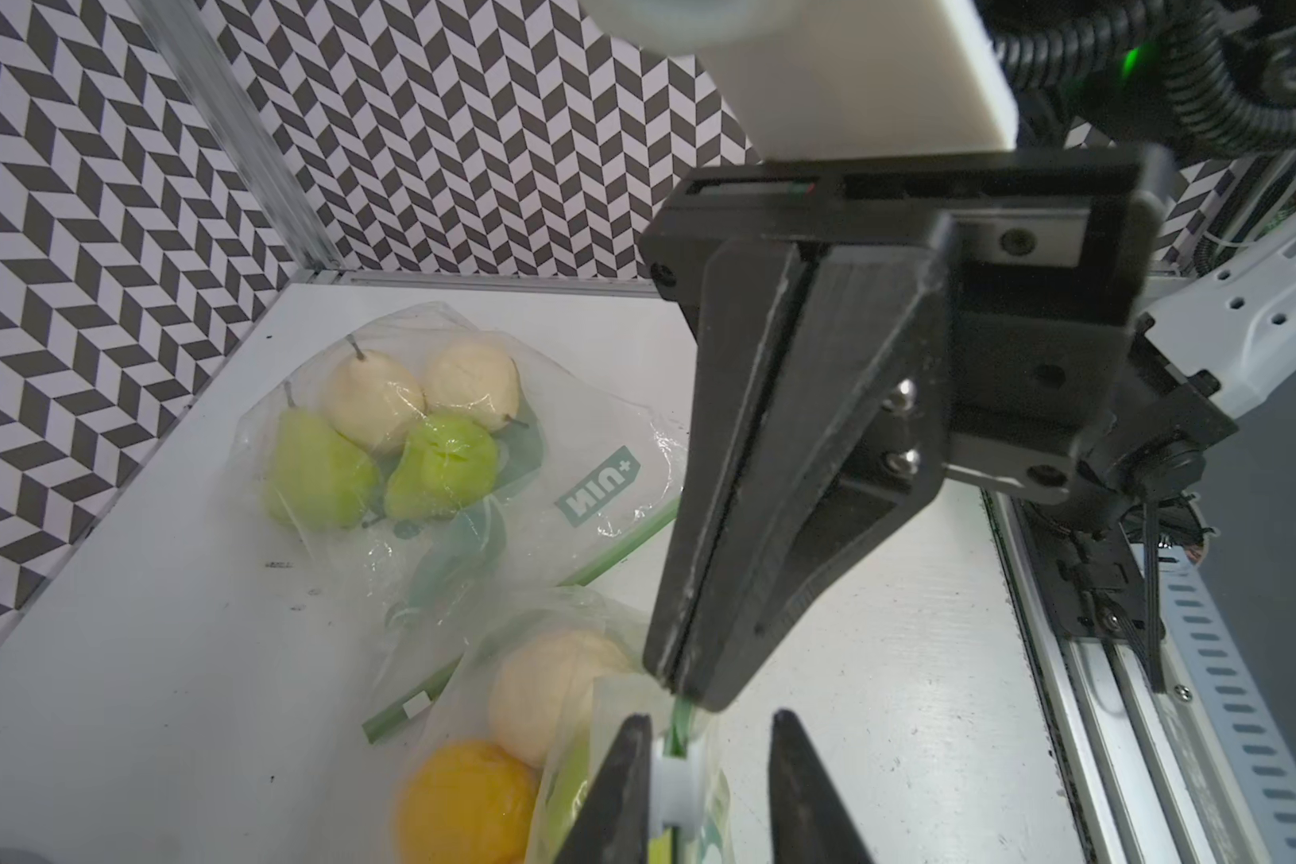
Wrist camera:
Operator: Suppose the image is a map with north at the bottom. Is the green pear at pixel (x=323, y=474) north of the green zip strip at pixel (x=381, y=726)?
Robot: No
Operator: With y pointing up, when moving the mouse from the green zip strip to the green pear, is the vertical offset positive or negative?
Robot: Positive
Operator: Is the green zip strip lost if only the right half of the frame is kept?
Robot: Yes
Operator: Which side of centre, left or right, is the only one the green zip strip is present in?
Robot: Left
